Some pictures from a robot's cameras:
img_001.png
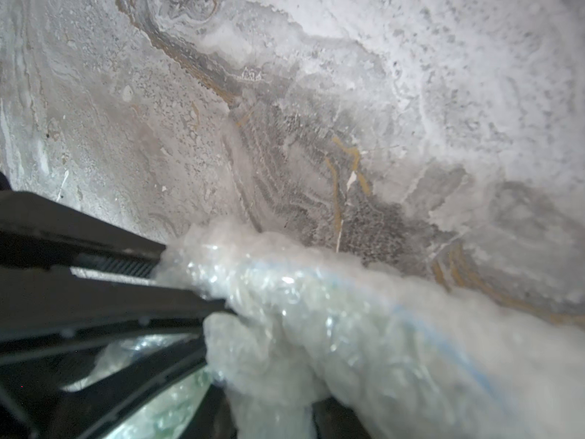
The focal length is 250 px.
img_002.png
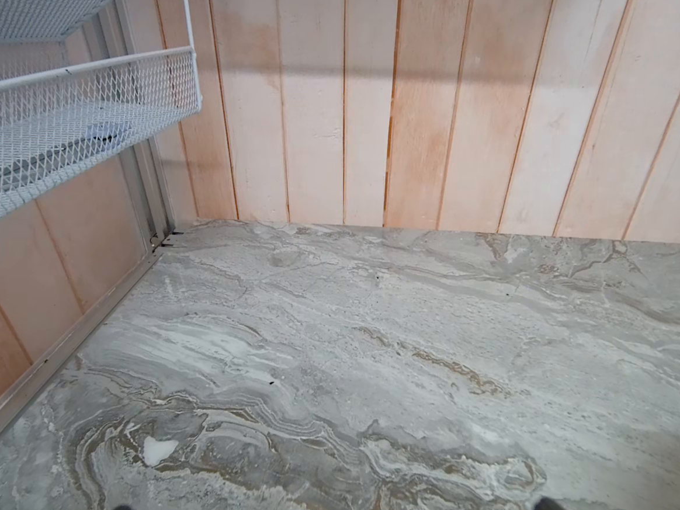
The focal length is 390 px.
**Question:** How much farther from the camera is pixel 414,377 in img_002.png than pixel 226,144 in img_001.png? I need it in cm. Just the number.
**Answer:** 14.2

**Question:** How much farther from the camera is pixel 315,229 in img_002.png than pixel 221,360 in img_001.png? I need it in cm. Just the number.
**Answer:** 39.0

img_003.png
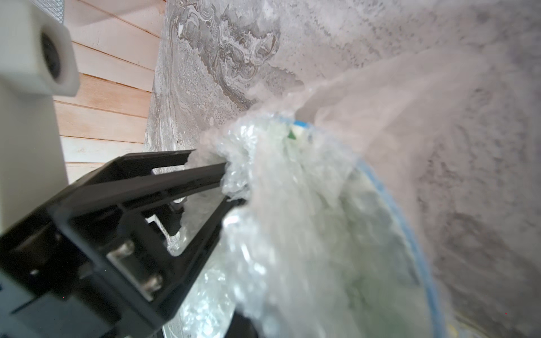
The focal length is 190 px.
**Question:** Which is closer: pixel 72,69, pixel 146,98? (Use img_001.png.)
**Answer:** pixel 146,98

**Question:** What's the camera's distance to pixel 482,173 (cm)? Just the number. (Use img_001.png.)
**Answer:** 9.2

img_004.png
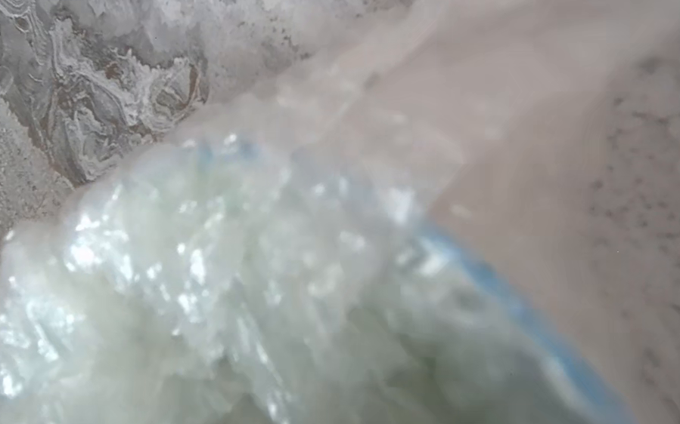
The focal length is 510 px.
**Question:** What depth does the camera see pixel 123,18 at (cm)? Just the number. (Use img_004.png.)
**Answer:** 17.1

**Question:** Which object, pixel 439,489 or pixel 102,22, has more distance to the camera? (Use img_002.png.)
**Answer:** pixel 102,22

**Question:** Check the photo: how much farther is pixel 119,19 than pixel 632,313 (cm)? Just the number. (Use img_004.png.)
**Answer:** 7.4

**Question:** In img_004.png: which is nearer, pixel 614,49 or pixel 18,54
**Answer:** pixel 614,49

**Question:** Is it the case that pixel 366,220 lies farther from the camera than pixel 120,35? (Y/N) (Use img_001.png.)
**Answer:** N

